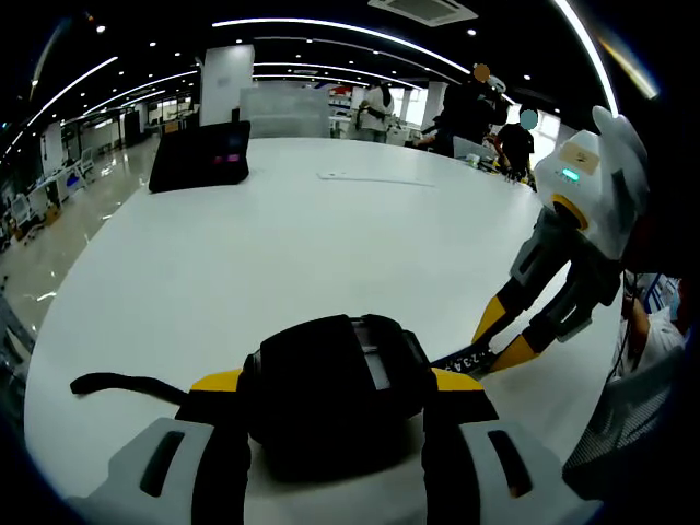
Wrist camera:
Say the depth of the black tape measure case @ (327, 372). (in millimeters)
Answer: 79 millimeters
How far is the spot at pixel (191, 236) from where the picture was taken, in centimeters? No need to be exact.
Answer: 25 centimeters
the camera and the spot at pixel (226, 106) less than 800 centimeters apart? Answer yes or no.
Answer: yes
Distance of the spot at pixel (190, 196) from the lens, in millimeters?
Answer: 347 millimeters
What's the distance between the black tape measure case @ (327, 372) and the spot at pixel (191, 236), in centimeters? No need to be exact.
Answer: 27 centimeters
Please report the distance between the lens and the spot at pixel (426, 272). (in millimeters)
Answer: 258 millimeters
